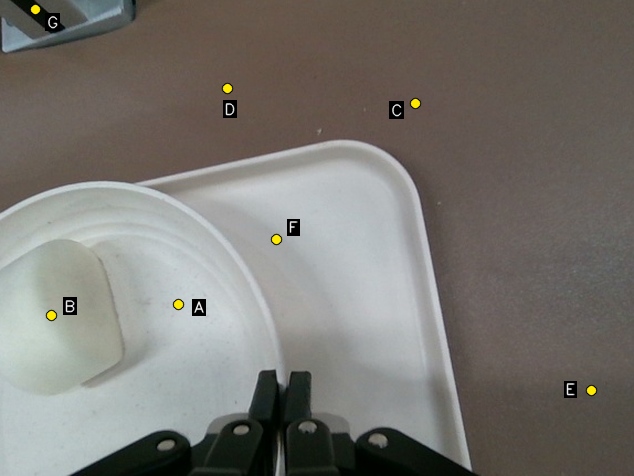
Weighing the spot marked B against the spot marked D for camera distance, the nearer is the spot marked B.
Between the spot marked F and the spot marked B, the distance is 0.096 metres.
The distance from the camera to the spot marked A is 0.191 metres.
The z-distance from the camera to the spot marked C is 0.198 metres.
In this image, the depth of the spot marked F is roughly 0.194 metres.
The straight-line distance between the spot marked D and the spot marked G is 0.111 metres.
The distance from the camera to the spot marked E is 0.162 metres.
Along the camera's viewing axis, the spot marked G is 0.221 metres out.
